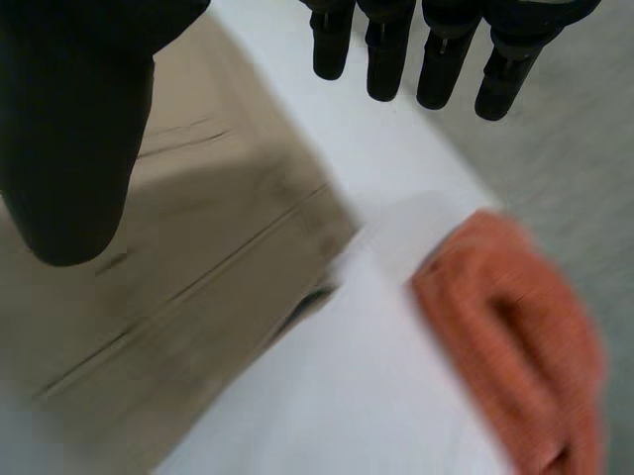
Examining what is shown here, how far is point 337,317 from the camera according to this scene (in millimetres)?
248

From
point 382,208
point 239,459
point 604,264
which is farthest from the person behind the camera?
point 604,264

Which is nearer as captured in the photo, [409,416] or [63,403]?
[63,403]

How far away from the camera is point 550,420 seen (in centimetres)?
25.6

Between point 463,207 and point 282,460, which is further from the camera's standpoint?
point 463,207

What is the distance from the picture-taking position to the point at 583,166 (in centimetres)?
55.1

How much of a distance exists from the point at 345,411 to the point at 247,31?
35.1 cm

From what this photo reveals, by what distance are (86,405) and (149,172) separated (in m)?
0.11

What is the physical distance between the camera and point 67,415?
136 mm

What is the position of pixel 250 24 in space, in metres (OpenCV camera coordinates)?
(-0.064, -0.213, 0.392)

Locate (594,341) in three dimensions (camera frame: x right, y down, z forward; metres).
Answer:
(0.270, 0.104, 0.371)

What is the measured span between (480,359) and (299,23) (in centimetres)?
43.3

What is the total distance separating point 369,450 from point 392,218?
205mm

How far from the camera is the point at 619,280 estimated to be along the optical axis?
58.8cm

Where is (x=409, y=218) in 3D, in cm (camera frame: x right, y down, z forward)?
(9.4, -1.6, 38.3)

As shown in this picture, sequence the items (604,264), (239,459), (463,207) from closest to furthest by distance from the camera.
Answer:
(239,459)
(463,207)
(604,264)

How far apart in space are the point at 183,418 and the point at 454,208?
401 millimetres

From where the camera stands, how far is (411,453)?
22.7 centimetres

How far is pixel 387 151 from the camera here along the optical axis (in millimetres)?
439

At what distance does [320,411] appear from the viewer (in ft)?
0.67

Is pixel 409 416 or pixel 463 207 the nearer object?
pixel 409 416

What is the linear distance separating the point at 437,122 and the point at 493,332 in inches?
17.23

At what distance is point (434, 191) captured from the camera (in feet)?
1.52
